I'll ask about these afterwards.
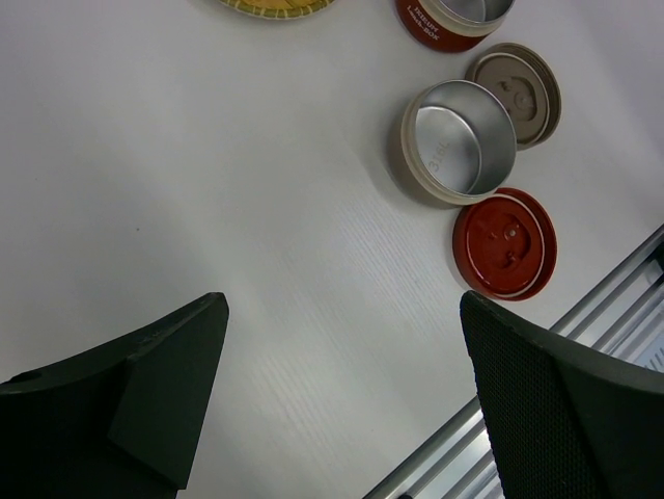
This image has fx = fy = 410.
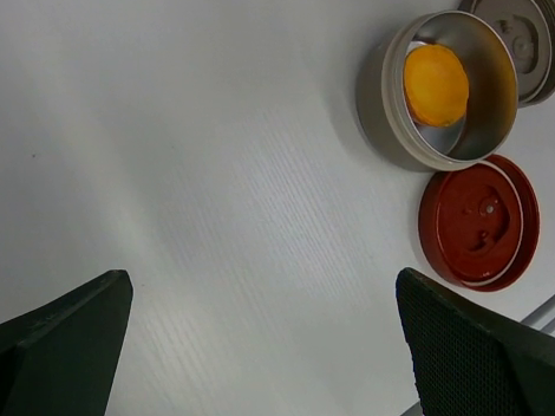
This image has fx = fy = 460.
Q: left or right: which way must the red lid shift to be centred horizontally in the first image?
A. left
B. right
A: A. left
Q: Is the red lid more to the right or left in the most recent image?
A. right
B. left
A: A. right
